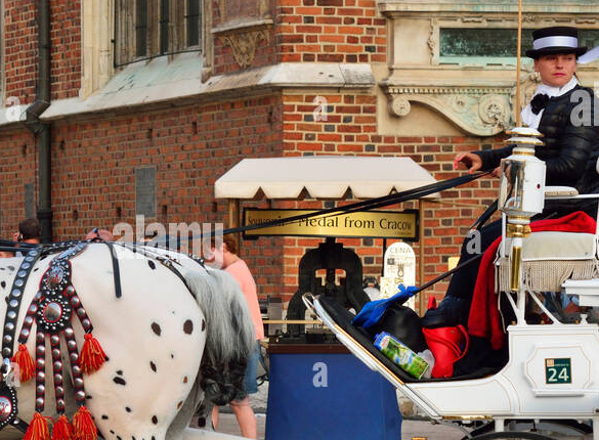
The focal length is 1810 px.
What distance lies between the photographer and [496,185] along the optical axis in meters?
18.8

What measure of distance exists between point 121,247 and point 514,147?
161 cm

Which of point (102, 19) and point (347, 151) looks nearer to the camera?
point (347, 151)

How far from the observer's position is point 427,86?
61.1 feet

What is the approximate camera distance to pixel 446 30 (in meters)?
18.8

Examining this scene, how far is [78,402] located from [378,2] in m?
12.2

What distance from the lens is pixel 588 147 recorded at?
743 cm

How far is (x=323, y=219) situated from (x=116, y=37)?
711 centimetres

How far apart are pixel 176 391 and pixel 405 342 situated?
0.92 meters

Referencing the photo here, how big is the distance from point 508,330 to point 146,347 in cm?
138

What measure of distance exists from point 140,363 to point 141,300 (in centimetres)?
25

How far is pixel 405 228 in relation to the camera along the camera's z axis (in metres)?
17.3

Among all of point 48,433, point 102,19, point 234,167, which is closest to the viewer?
point 48,433

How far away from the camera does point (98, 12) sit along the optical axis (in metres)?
22.7

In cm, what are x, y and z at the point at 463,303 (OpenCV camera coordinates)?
(65, 33, 724)

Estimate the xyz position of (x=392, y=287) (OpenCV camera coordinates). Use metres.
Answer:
(0.91, 0.66, 17.96)

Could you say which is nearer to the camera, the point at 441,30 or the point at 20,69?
the point at 441,30

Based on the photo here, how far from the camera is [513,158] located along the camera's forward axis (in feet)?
22.3

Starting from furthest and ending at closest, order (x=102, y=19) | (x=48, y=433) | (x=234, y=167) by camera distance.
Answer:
(x=102, y=19) → (x=234, y=167) → (x=48, y=433)

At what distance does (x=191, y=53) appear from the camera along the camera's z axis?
69.4 ft

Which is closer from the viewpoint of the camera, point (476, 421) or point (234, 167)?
point (476, 421)

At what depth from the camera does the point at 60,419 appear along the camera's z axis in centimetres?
691

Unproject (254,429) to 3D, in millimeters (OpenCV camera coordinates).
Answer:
(-315, 1472, 12721)
